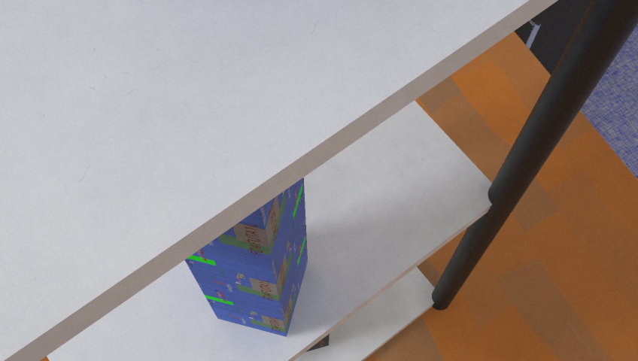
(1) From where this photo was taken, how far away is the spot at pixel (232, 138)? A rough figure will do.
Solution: approximately 18 centimeters
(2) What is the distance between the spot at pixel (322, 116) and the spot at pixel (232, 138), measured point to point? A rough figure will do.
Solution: approximately 2 centimeters
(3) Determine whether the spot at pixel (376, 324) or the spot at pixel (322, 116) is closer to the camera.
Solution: the spot at pixel (322, 116)
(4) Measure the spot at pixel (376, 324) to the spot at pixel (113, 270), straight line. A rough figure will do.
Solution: approximately 49 centimeters
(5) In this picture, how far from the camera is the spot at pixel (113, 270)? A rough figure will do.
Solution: approximately 17 centimeters
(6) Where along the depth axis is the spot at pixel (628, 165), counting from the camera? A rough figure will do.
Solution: approximately 163 centimeters
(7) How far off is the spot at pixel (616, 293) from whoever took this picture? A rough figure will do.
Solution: approximately 67 centimeters
